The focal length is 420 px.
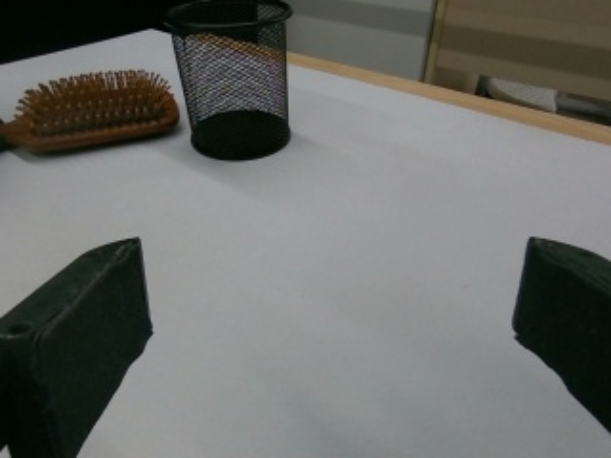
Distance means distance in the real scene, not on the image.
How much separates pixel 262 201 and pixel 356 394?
5.72 inches

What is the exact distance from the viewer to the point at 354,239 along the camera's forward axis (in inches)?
9.66

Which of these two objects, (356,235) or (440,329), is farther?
(356,235)

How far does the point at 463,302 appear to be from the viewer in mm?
207

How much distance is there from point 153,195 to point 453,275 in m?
0.20

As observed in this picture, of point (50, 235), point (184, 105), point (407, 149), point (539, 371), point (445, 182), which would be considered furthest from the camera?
point (184, 105)

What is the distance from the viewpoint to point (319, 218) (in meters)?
0.26

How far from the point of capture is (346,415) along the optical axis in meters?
0.16

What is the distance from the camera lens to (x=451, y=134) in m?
0.35

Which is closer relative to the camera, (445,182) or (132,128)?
(445,182)

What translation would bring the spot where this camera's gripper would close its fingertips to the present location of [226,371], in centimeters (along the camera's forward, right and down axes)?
(6.4, -4.0, 5.5)

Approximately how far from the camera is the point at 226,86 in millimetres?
286

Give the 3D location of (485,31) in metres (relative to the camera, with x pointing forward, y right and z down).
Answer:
(1.288, 0.557, -0.612)

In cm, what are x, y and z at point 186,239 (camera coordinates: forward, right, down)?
(24.5, -7.1, 0.6)

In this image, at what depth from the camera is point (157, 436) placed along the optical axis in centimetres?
15.5

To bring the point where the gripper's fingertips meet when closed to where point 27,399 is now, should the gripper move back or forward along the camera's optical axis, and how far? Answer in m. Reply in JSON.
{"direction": "back", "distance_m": 0.053}

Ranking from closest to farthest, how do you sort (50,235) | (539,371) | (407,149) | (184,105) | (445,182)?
(539,371) → (50,235) → (445,182) → (407,149) → (184,105)

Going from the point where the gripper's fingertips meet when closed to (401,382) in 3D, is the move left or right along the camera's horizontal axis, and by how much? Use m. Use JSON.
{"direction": "right", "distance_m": 0.034}

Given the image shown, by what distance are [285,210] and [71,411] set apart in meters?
0.21

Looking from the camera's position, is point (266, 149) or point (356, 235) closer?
point (356, 235)

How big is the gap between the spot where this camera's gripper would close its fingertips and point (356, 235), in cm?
13.7

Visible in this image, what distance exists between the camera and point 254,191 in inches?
11.23

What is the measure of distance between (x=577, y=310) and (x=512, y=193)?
22.7 cm

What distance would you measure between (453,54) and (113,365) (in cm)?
153.1

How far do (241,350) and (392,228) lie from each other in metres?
0.12

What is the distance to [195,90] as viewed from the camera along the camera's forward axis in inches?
11.47

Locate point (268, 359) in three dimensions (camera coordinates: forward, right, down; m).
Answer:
(0.181, -0.016, 0.057)
